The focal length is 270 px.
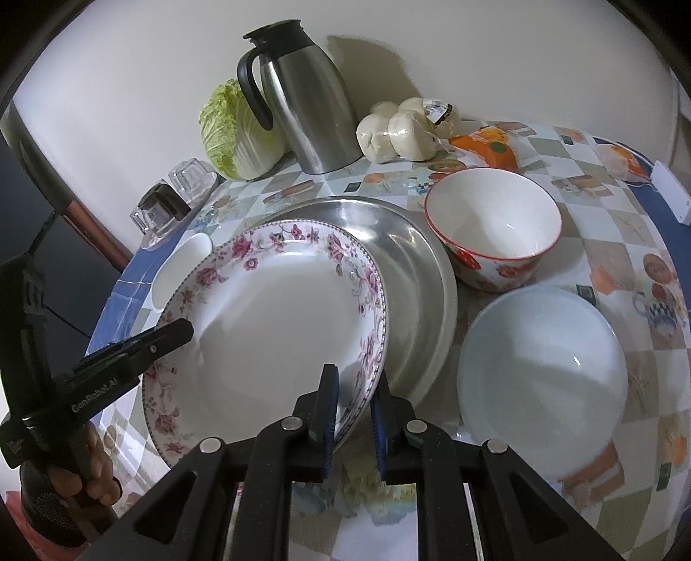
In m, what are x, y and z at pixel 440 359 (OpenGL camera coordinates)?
(0.048, -0.029, -0.132)

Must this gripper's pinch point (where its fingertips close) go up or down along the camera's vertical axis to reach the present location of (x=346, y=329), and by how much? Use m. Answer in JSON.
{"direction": "up", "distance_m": 0.023}

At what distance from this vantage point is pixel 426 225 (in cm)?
18.6

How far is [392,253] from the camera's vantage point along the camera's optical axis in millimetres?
196

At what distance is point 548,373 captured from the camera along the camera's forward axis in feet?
0.47

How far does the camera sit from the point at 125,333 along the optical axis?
366 millimetres

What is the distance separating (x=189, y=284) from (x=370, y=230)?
156 mm

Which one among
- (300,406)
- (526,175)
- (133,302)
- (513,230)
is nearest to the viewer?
(300,406)

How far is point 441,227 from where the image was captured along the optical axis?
0.22 m

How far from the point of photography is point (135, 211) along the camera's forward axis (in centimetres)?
49.7

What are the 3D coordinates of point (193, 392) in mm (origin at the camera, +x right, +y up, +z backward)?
(-112, -63, -158)

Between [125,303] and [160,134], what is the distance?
1.608 ft

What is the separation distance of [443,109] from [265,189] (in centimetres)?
33.1

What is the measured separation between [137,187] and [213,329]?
0.96m

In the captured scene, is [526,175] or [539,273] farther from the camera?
[526,175]

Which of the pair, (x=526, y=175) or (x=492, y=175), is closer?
(x=492, y=175)

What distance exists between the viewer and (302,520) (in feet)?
0.49

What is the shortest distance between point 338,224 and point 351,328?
4.70 inches

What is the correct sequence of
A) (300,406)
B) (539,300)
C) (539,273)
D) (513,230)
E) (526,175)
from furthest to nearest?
(526,175), (513,230), (539,273), (539,300), (300,406)

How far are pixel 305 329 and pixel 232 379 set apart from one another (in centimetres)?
6.3

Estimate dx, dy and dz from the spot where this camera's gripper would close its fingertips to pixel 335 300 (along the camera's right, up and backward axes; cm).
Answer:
(-1.0, 3.9, -3.0)

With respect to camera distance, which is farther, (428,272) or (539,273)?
(539,273)

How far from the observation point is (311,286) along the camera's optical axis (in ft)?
0.57

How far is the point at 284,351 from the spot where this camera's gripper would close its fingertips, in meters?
0.05

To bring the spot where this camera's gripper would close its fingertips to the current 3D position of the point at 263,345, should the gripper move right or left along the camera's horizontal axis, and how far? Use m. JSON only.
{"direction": "left", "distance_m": 0.058}

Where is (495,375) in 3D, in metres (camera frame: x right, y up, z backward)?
(0.093, -0.046, -0.147)

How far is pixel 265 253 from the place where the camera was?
7.65 inches
